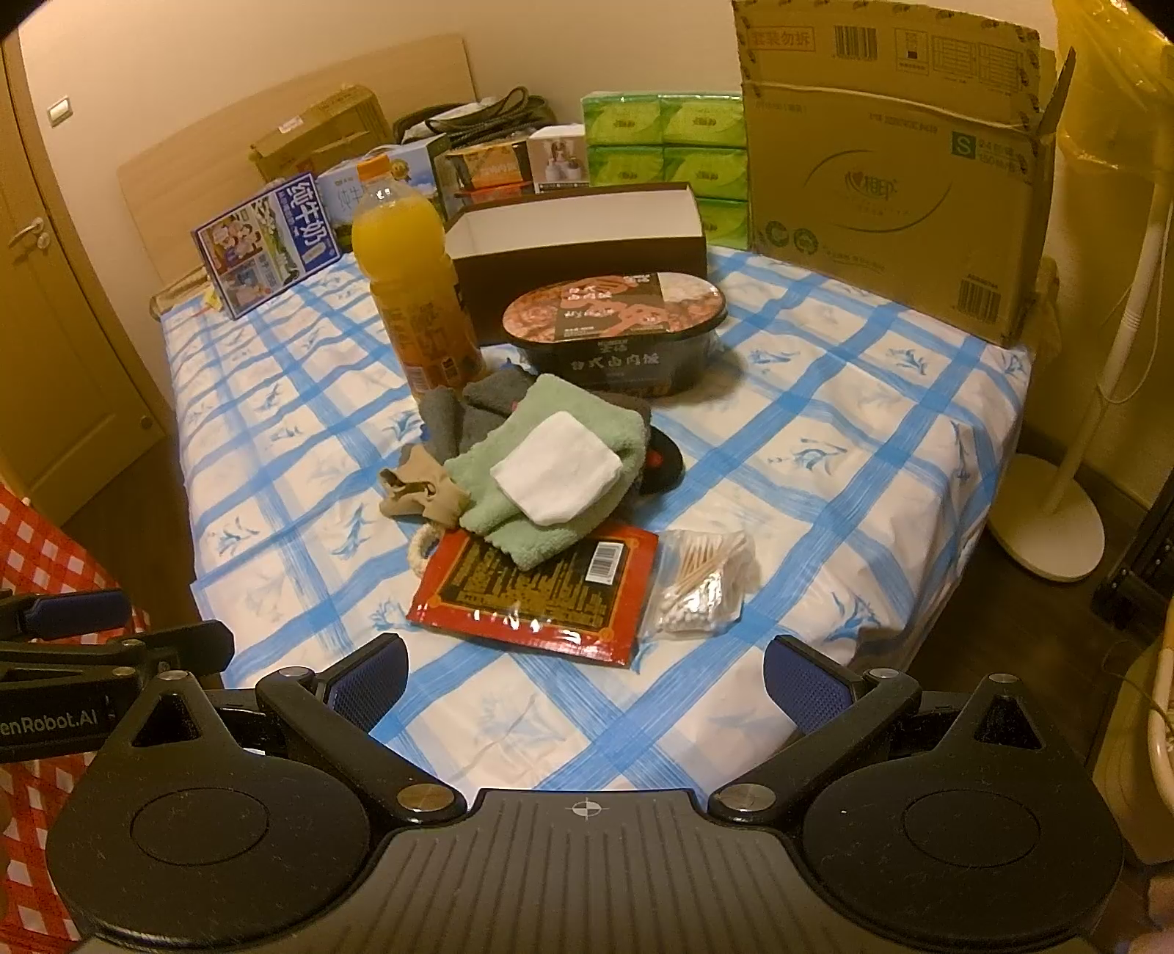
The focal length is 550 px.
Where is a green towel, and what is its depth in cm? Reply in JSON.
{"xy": [495, 518], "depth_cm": 39.6}
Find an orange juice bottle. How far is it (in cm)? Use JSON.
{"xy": [397, 233], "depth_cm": 42.6}
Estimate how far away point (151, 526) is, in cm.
129.3
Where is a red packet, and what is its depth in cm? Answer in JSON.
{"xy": [580, 604], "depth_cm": 35.6}
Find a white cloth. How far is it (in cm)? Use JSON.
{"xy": [560, 468], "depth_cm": 38.1}
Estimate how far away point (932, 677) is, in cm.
73.3
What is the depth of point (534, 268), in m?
0.55
